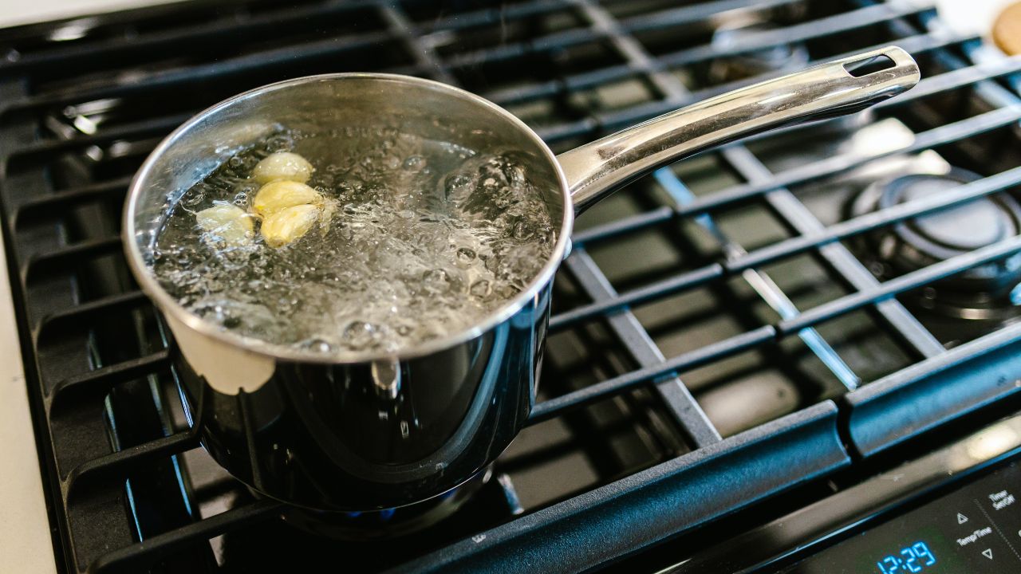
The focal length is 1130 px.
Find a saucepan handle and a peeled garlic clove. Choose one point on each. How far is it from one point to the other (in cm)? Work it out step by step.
Saucepan handle: pixel (737, 119), depth ≈ 47.0 cm
Peeled garlic clove: pixel (283, 197), depth ≈ 47.1 cm
Offset across the image ≈ 19.3 cm
Depth offset = 47.1 - 47.0 = 0.1 cm
Distance = sqrt(offset across the image^2 + depth offset^2) = sqrt(19.3^2 + 0.1^2) = 19.3 cm
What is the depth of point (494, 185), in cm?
49.5
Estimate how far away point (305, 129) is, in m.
0.51
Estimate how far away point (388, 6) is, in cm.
67.8
